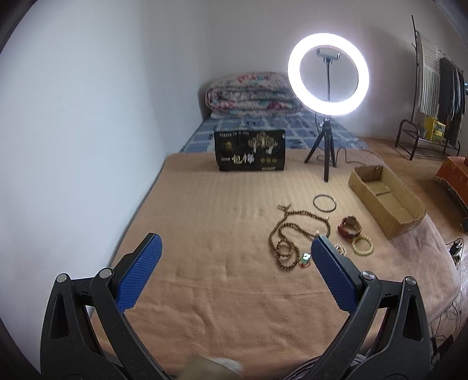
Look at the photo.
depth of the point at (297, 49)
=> It's roughly 0.374 m from the lens.
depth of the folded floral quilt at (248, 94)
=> It's roughly 1.157 m from the lens.
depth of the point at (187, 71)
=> It's roughly 0.889 m from the lens.
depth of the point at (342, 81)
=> It's roughly 1.384 m from the lens.
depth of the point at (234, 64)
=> It's roughly 1.375 m from the lens.
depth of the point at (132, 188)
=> It's roughly 0.488 m from the lens.
